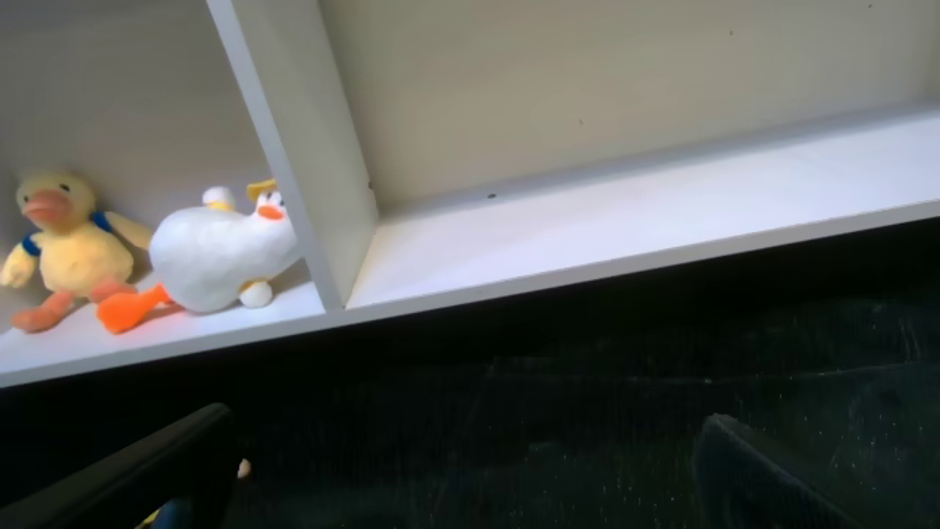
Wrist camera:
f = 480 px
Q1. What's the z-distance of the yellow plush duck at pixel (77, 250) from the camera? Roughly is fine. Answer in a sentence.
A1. The depth is 16 inches.

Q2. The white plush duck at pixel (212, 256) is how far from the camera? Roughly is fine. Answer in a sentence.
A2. The camera is 13 inches from the white plush duck at pixel (212, 256).

